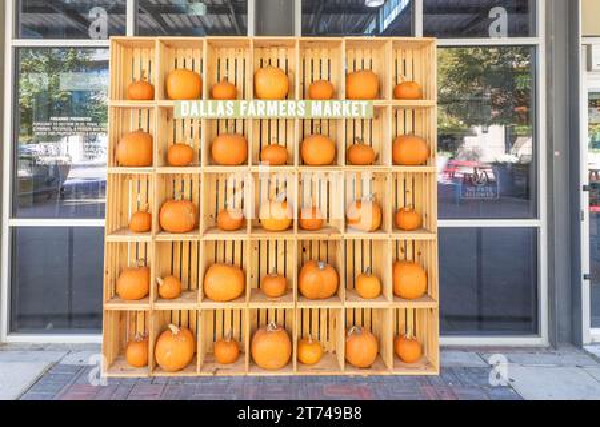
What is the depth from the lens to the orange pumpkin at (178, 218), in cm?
330.1
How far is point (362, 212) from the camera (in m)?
3.389
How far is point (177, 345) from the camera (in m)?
3.244
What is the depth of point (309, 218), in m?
3.332
